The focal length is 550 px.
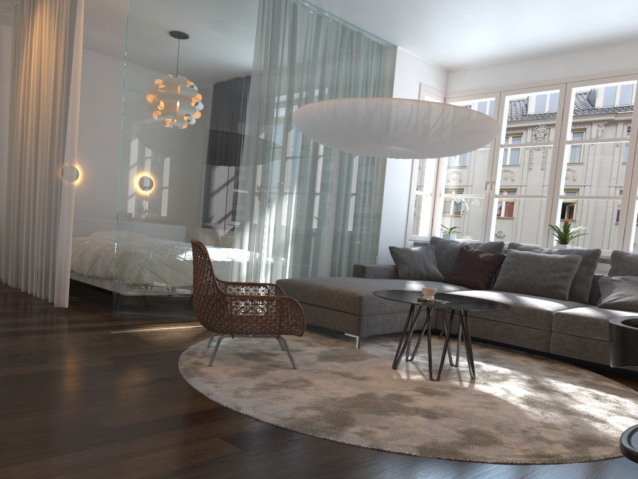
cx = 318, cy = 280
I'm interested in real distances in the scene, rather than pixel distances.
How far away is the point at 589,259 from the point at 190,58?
11.8 feet

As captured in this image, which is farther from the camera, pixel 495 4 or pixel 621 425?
pixel 495 4

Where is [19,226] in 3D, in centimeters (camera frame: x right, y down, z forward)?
(-285, -52, 524)

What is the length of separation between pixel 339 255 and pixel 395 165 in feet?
4.04

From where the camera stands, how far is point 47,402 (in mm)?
2366

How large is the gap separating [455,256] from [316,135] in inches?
88.8

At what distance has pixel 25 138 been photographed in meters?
5.13

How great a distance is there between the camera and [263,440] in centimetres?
215

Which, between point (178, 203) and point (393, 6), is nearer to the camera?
point (178, 203)

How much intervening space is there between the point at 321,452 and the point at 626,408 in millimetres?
1911

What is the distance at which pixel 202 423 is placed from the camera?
89.4 inches

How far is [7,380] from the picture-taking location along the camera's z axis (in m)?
2.62

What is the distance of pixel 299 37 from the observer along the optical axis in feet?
15.6

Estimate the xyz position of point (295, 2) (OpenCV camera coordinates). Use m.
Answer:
(-0.20, -2.36, 4.67)

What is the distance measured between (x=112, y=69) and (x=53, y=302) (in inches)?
144

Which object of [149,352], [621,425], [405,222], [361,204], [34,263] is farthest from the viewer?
[405,222]

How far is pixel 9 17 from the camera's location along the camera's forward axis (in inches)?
227

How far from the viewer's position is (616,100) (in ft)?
180

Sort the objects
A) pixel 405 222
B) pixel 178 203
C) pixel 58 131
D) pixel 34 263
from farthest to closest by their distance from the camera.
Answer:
pixel 405 222
pixel 34 263
pixel 58 131
pixel 178 203

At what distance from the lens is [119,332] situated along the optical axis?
390 centimetres

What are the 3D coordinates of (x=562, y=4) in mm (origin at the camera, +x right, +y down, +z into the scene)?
(1947, -2203, 4397)

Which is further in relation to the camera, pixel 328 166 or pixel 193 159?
pixel 328 166

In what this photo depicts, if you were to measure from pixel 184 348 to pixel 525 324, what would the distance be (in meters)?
2.48
